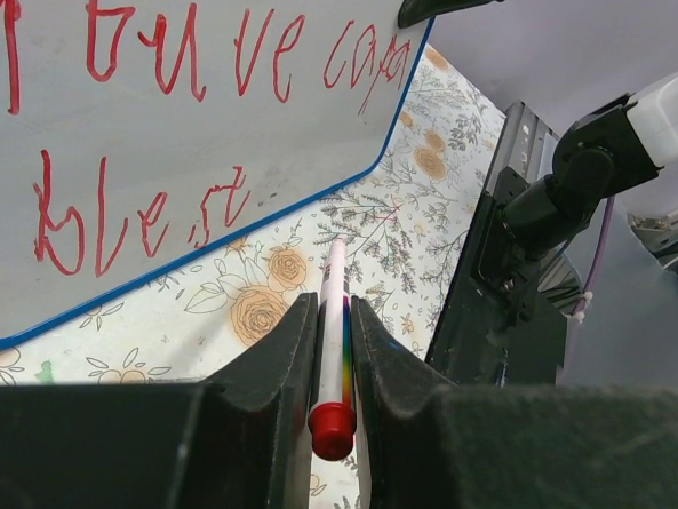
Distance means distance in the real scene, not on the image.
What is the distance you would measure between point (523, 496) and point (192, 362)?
0.712 feet

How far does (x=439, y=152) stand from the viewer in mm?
462

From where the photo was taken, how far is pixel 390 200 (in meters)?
0.38

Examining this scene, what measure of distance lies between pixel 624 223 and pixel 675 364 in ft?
0.73

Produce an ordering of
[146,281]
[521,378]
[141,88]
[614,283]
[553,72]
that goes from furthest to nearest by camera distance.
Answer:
[553,72] → [614,283] → [521,378] → [146,281] → [141,88]

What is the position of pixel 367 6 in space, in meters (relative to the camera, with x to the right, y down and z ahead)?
(0.015, -0.132, 0.237)

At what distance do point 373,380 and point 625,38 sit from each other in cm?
66.5

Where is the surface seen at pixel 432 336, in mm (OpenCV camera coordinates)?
(69, 60, 329)

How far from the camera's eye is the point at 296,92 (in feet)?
0.76

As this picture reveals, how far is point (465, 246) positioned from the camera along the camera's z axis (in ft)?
1.35

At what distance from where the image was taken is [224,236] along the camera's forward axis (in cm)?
26.0

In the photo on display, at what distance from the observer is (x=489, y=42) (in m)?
0.62

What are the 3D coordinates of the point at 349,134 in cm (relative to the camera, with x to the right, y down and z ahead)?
(0.7, -8.1, 30.3)

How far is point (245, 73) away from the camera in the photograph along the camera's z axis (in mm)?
196

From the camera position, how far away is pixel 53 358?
0.19m

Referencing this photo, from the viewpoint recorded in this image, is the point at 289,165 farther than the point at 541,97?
No

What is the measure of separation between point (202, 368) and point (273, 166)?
0.12 meters

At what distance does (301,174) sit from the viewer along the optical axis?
28.6cm

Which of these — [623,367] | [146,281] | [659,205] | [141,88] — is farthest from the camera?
[659,205]

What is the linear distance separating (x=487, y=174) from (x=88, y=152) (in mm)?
430

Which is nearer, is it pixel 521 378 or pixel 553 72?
pixel 521 378

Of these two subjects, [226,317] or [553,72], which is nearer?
[226,317]

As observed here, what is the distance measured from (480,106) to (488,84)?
10.3cm
